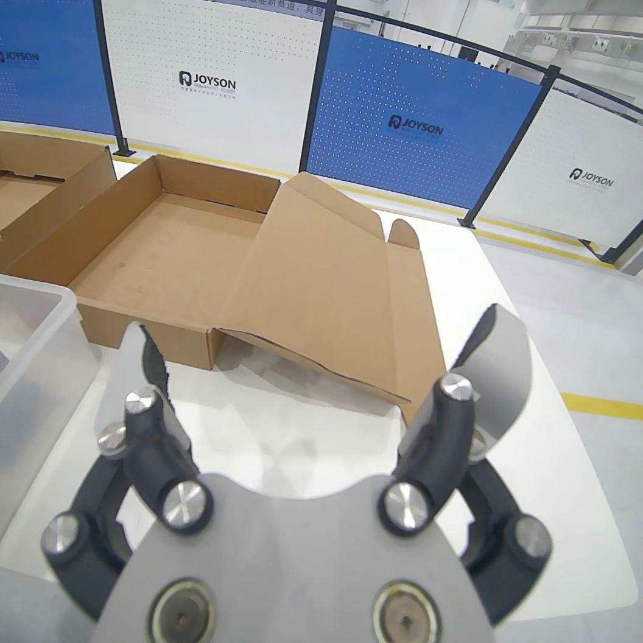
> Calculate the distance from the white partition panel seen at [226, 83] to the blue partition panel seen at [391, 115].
~46.9in
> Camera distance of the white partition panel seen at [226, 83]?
Estimated at 78.4in.
